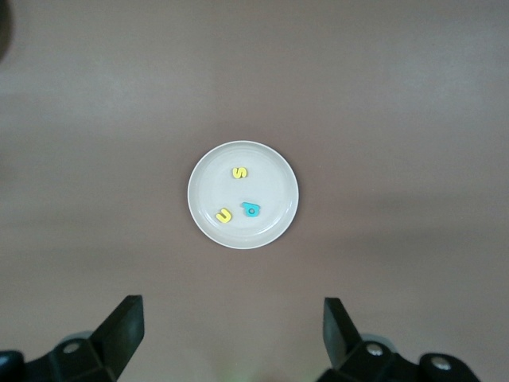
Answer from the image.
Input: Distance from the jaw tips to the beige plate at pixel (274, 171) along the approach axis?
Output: The beige plate at pixel (274, 171): 39.8 centimetres.
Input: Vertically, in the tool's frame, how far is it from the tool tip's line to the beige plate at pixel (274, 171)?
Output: 5.1 centimetres up in the wrist view.
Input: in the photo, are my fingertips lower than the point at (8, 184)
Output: Yes.
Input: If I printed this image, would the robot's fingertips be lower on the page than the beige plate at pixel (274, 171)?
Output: Yes.
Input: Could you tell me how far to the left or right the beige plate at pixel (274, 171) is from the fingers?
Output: Just about 4.7 centimetres to the right.
